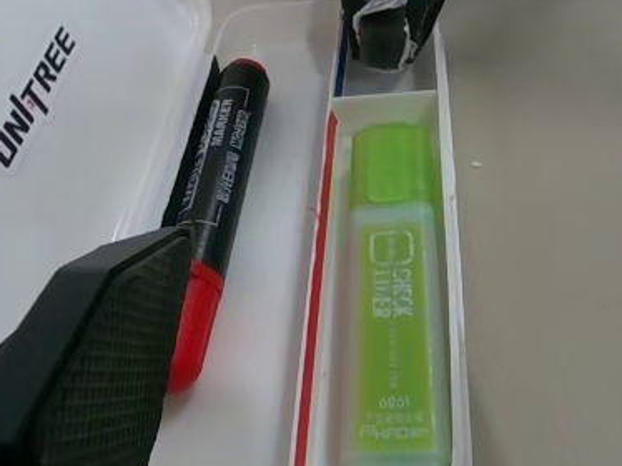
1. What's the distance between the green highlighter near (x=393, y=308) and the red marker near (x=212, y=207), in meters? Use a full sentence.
Taking depth into account, the green highlighter near (x=393, y=308) and the red marker near (x=212, y=207) are 0.063 meters apart.
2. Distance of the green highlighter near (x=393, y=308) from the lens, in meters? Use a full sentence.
The green highlighter near (x=393, y=308) sits 0.174 meters from the camera.
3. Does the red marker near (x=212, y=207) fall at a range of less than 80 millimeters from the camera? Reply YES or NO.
NO
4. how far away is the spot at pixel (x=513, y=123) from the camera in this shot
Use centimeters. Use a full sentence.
The spot at pixel (x=513, y=123) has a depth from the camera of 21.6 centimeters.
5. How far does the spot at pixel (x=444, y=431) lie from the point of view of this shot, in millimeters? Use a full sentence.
The distance between the lens and the spot at pixel (x=444, y=431) is 149 millimeters.
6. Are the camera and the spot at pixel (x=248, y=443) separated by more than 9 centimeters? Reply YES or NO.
YES
